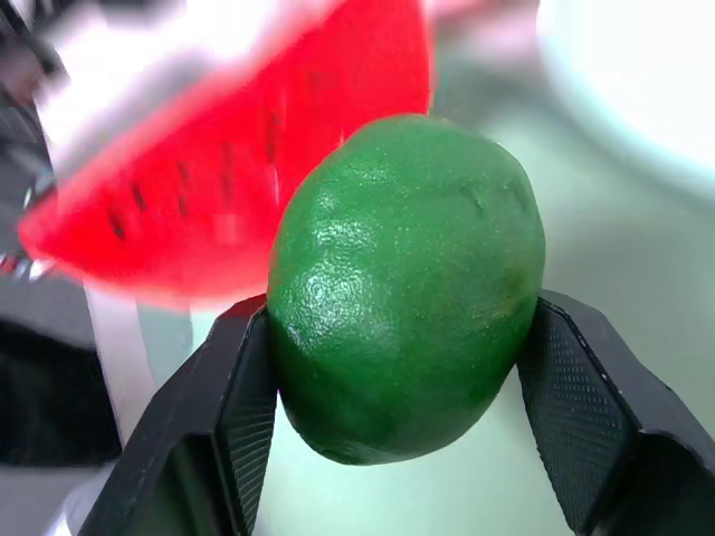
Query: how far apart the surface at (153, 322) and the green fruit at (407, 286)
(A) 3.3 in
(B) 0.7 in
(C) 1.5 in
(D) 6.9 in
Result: D
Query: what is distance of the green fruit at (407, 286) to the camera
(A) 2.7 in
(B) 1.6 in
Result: A
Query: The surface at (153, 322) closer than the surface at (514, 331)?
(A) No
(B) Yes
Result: A
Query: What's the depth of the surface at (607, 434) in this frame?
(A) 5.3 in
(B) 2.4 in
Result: B
